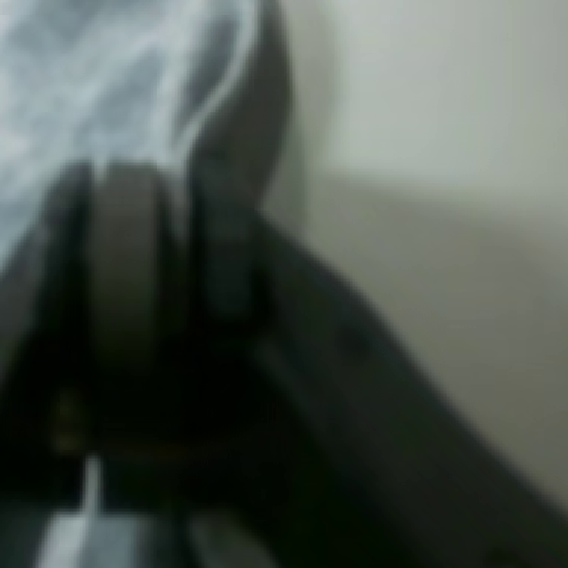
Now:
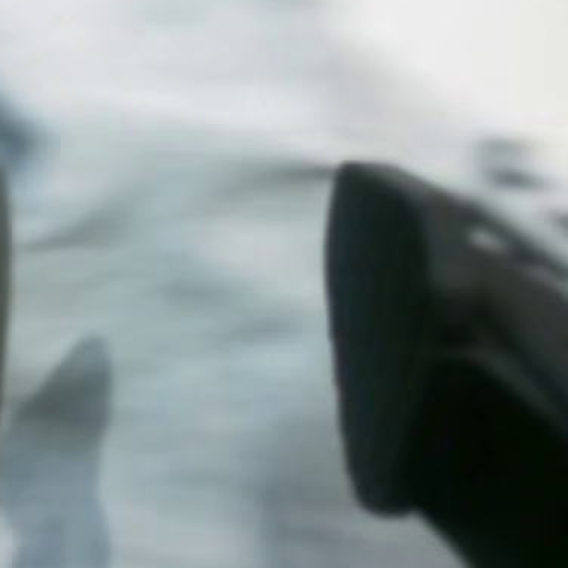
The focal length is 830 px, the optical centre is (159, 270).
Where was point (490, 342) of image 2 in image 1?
on the gripper
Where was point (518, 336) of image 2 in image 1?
on the gripper
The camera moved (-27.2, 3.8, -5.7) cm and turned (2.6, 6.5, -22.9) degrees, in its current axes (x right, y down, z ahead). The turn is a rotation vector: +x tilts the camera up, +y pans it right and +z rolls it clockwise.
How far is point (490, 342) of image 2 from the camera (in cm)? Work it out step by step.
Same point in image 1: it moves with the camera, so can't triangulate
Depth by eye ~ 7.8 cm
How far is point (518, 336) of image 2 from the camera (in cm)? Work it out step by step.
Same point in image 1: it moves with the camera, so can't triangulate
Depth by eye ~ 7.5 cm
